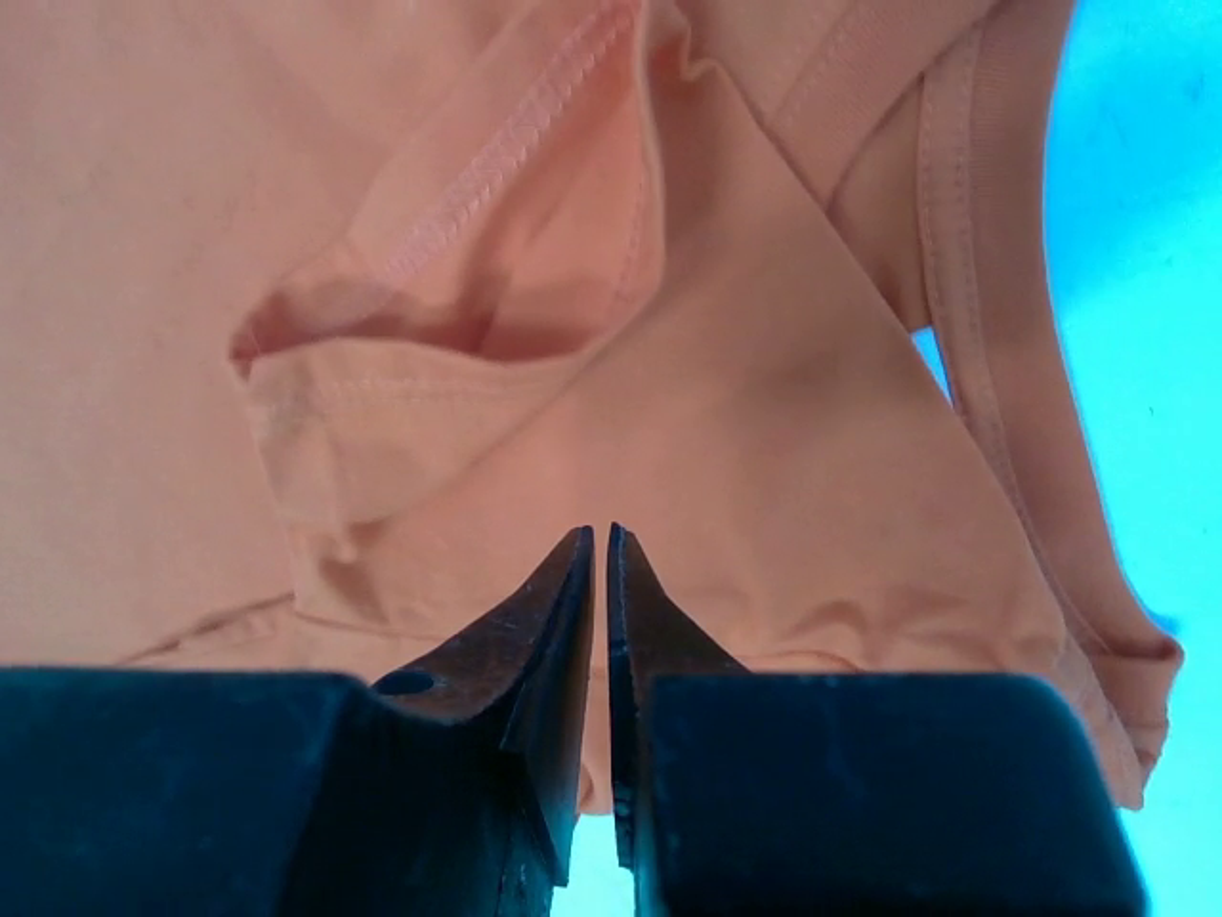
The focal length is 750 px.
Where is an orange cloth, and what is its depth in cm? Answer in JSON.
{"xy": [631, 276], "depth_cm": 17.2}
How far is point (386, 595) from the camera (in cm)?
21.1
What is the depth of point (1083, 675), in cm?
20.3
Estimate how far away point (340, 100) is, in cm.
17.1
